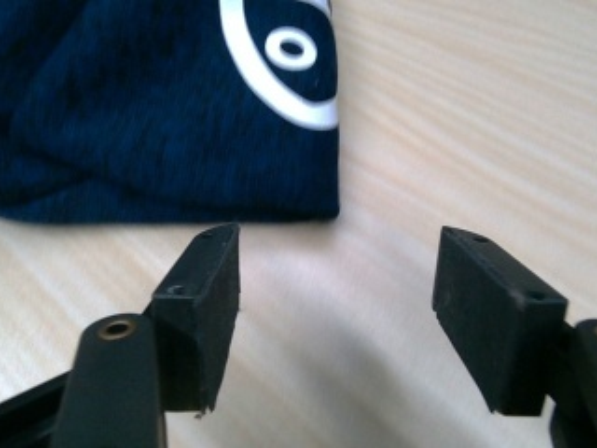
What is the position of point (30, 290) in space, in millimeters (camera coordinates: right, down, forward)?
(-99, 24, 149)

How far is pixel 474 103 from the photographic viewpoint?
19.5 centimetres

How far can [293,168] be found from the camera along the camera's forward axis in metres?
0.153

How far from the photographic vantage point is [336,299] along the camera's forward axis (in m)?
0.147

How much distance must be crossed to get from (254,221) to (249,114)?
0.042 meters

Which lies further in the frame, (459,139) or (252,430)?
(459,139)

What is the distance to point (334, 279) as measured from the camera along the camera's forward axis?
151 mm

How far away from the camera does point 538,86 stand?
202 millimetres

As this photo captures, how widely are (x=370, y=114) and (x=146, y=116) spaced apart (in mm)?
100

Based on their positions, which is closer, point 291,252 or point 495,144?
point 291,252

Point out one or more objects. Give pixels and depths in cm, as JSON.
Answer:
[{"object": "hat", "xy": [118, 120], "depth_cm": 15.4}]

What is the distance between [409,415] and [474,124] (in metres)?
0.132

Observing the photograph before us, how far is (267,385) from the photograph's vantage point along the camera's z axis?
133mm

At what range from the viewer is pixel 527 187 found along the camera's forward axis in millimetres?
171

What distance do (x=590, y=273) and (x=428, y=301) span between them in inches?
2.52

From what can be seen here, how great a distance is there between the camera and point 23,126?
0.491 ft

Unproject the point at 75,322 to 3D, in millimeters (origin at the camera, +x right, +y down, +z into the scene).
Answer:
(-79, 35, 143)
